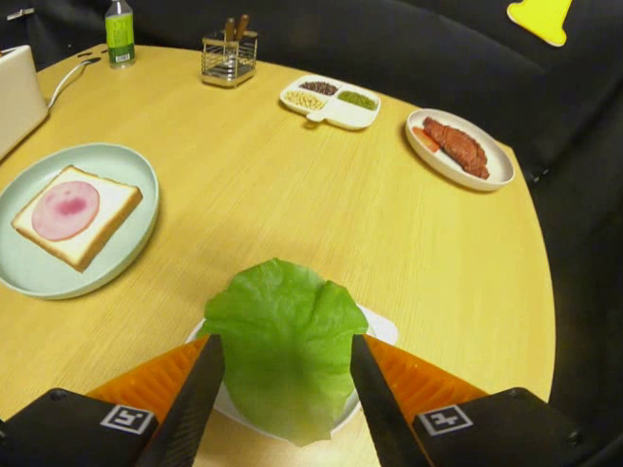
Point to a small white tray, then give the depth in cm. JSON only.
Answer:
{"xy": [382, 326], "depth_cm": 24.6}

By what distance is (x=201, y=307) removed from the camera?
9.36 inches

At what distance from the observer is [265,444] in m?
0.176

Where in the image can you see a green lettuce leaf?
[288, 342]

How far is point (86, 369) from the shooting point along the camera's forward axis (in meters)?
0.177

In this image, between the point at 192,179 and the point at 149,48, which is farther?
the point at 149,48

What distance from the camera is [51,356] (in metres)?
0.171

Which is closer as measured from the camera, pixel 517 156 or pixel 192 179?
pixel 192 179

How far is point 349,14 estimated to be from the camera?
0.481m

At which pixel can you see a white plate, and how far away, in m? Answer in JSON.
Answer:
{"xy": [500, 171], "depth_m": 0.428}

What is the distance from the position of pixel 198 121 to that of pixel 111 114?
0.156 meters

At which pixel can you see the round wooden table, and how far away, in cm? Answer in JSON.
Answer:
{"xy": [269, 185], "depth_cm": 34.0}

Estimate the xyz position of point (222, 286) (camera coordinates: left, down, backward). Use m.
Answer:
(0.075, 0.052, -0.253)

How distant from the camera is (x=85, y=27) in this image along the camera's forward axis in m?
0.555

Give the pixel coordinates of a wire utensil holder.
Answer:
(230, 57)

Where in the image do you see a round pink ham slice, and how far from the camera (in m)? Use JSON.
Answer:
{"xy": [65, 210], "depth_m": 0.233}

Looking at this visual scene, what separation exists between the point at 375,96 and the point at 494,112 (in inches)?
12.31

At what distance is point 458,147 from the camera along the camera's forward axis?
42.8 centimetres

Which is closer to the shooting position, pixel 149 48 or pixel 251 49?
pixel 251 49

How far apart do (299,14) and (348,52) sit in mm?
145

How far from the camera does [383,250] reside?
1.005ft

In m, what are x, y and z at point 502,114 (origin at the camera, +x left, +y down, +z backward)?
(-0.448, -0.305, -0.571)

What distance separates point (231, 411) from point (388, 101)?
602mm
